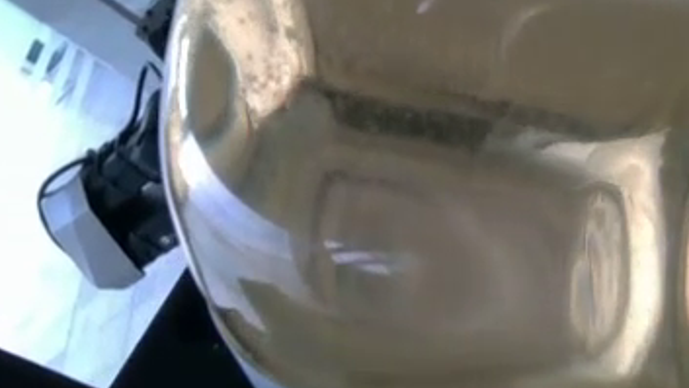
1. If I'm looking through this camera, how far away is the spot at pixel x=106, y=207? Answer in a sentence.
The distance between the lens and the spot at pixel x=106, y=207 is 28.1 inches.
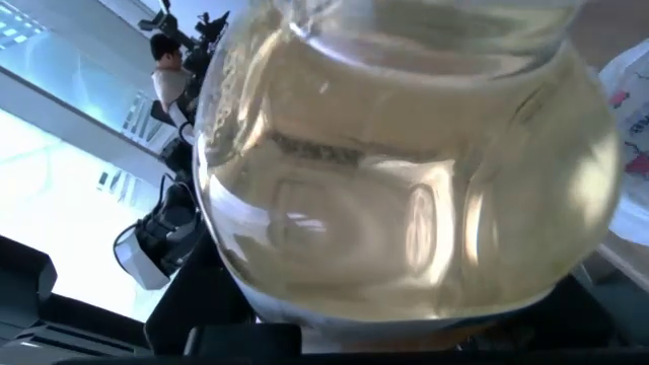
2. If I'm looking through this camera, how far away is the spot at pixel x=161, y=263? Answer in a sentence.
The distance between the lens and the spot at pixel x=161, y=263 is 28.5 inches.
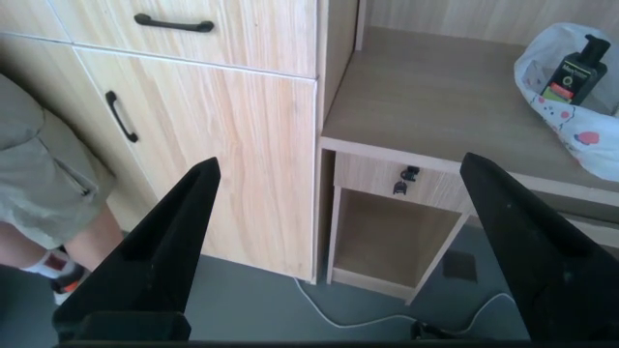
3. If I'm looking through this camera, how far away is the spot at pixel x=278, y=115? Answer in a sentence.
The distance between the lens and the spot at pixel x=278, y=115 is 22.0 inches.
